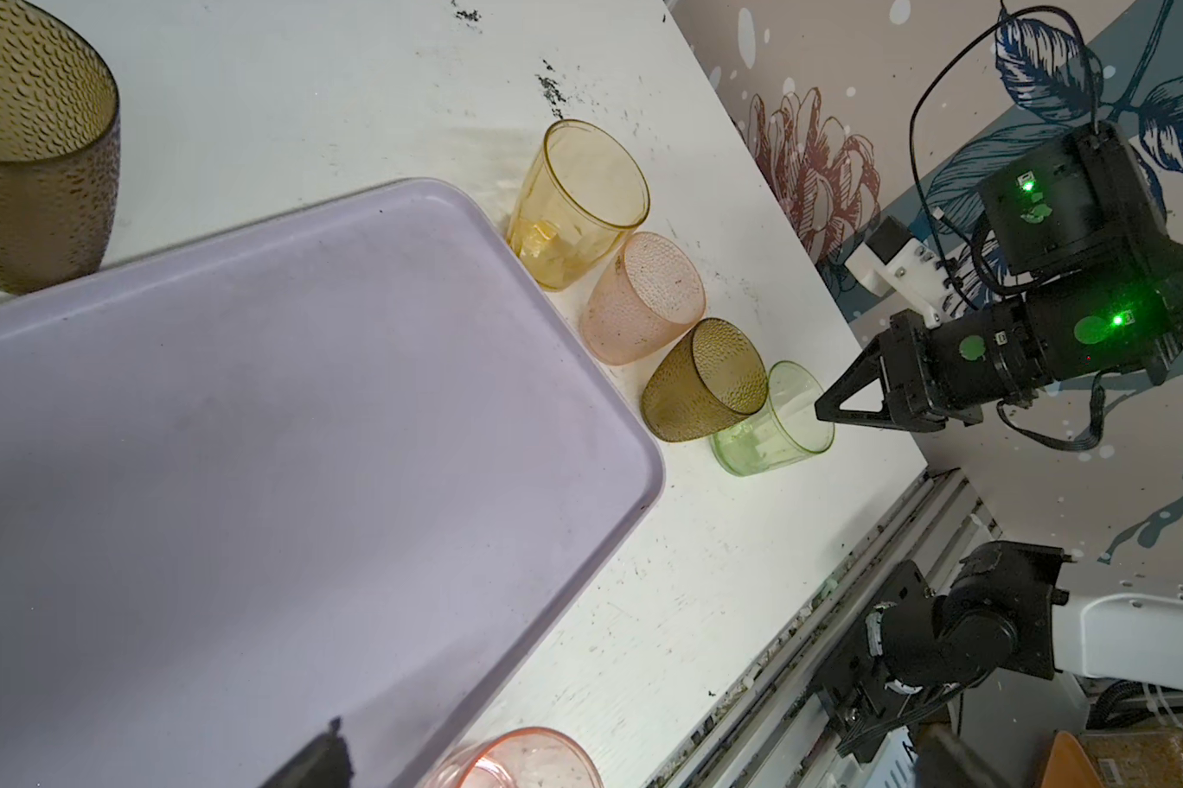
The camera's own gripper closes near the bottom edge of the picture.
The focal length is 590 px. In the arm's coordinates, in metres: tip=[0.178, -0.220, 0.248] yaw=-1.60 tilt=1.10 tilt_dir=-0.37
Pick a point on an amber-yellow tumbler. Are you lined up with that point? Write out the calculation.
Amber-yellow tumbler: pixel (573, 217)
Spot straight below the gripper: (336, 782)
Offset right in the image ≈ 0.058 m
Offset up in the image ≈ 0.294 m
Image right, in the arm's axes = (cos(yaw), sin(yaw)) = (cos(-1.60), sin(-1.60)) = (-0.029, -1.000)
Image up, in the arm's axes = (-sin(yaw), cos(yaw)) = (1.000, -0.029)
Move = offset right × image right + offset up × image up = 0.058 × (-0.029, -1.000) + 0.294 × (1.000, -0.029) = (0.292, -0.067) m
Target = tip + move = (0.178, -0.220) + (0.292, -0.067) = (0.470, -0.287) m
Distance to move = √(0.292² + (-0.067)²) = 0.300 m
Lined up (within 0.02 m)? 0.300 ≥ 0.02, so no
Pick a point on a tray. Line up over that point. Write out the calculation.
Tray: pixel (314, 466)
Spot straight below the gripper: (336, 782)
Offset right in the image ≈ -0.042 m
Offset up in the image ≈ 0.135 m
Image right, in the arm's axes = (cos(yaw), sin(yaw)) = (cos(-1.60), sin(-1.60)) = (-0.029, -1.000)
Image up, in the arm's axes = (-sin(yaw), cos(yaw)) = (1.000, -0.029)
Move = offset right × image right + offset up × image up = -0.042 × (-0.029, -1.000) + 0.135 × (1.000, -0.029) = (0.136, 0.038) m
Target = tip + move = (0.178, -0.220) + (0.136, 0.038) = (0.314, -0.182) m
Distance to move = √(0.136² + 0.038²) = 0.141 m
Lined up before the move (within 0.02 m)? 0.141 ≥ 0.02, so no
